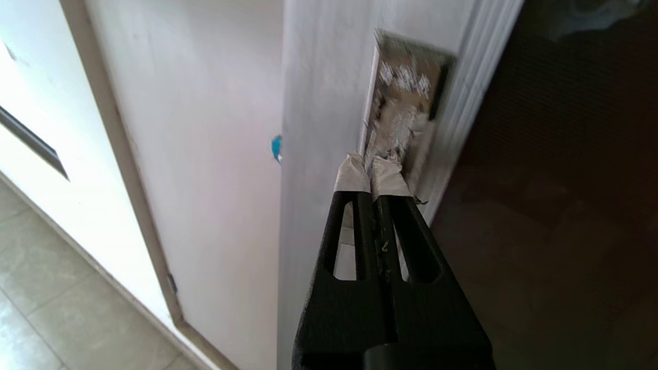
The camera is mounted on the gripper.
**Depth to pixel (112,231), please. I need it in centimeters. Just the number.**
119.2

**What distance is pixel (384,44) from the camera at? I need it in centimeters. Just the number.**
12.7

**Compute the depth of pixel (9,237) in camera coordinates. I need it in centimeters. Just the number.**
161.2

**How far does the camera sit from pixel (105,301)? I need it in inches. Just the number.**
55.1

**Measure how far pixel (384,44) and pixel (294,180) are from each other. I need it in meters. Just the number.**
0.091

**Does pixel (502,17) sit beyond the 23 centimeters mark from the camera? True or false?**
False

